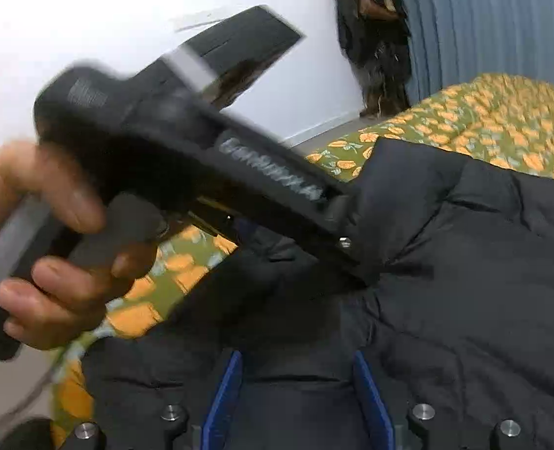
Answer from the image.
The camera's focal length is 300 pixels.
- What's the straight distance from the spot at (514,162) over to the spot at (482,59) in cm? Leave out the unit.
= 204.7
- Depth estimate for the spot at (482,59), please. [cm] Leave out the unit.
= 166.2
- What's the depth to the spot at (376,333) in cm? Leave out the unit.
= 12.3
- What distance is there between the spot at (376,333) and the spot at (443,235) in cm? Leave out the unit.
= 7.9
- What is the depth value of the spot at (392,300) in cm? Leave out the unit.
= 13.6
- Tell me how far into the scene the spot at (514,162) sits, measured from the camera. [cm] Leave out the unit.
= 43.3
